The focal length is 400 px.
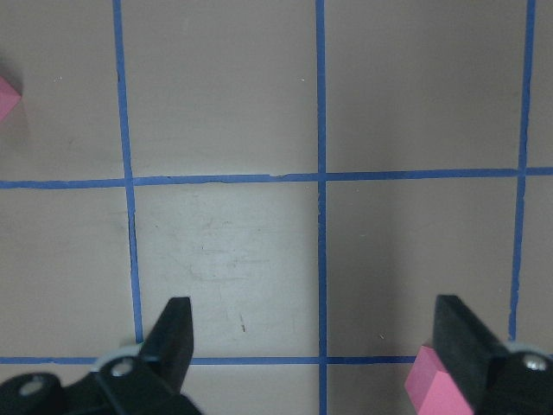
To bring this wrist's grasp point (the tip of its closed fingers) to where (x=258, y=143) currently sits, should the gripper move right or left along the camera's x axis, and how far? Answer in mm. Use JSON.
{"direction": "left", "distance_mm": 41}

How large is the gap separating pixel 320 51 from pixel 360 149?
0.12 metres

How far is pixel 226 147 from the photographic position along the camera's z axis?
48.7 centimetres

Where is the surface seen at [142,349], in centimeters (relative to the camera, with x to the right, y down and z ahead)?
(-3.9, 3.9, 11.0)

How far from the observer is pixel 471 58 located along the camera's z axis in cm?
46.6

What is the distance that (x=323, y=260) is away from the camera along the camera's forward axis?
0.50m

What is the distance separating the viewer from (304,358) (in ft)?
1.70

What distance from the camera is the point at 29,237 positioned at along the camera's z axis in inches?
20.01

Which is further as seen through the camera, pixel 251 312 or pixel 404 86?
pixel 251 312

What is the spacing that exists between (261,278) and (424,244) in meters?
0.21

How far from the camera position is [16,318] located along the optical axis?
523 mm

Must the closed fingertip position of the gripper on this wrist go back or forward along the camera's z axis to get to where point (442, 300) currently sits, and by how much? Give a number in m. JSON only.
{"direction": "back", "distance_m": 0.022}

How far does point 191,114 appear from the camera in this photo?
483mm

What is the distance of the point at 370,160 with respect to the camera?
48.4cm

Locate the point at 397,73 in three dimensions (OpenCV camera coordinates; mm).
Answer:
(132, -154, 470)

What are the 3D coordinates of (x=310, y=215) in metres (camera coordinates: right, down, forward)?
(0.033, 0.012, 0.494)

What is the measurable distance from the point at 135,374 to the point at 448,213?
45.9 cm

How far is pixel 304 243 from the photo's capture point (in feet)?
1.64

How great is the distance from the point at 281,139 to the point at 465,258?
268mm

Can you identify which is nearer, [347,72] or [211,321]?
[347,72]

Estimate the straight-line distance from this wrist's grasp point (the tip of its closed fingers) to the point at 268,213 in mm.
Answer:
339

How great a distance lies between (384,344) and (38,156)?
49.0 cm

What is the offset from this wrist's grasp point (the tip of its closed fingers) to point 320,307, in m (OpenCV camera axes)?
(0.035, 0.089, 0.350)

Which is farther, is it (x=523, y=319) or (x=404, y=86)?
(x=523, y=319)

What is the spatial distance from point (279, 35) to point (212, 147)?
153 millimetres
